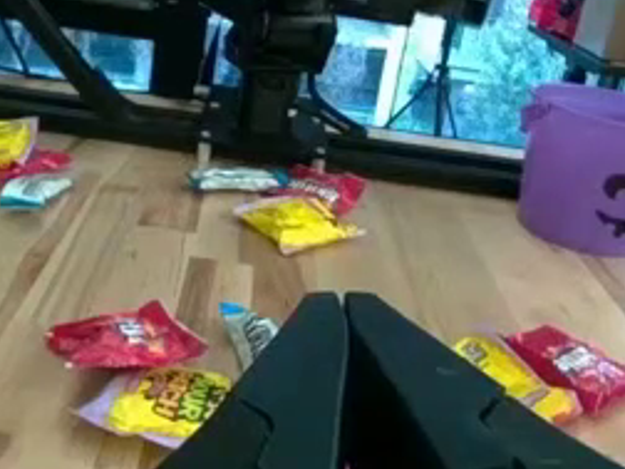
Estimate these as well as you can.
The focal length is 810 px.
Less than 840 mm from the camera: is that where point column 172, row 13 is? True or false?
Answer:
false
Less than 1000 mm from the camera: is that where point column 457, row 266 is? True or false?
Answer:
true
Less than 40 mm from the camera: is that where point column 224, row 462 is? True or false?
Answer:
false
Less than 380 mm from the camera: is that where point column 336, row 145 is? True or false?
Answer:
false
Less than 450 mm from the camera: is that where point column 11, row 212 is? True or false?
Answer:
false
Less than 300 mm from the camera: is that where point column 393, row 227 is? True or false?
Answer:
false
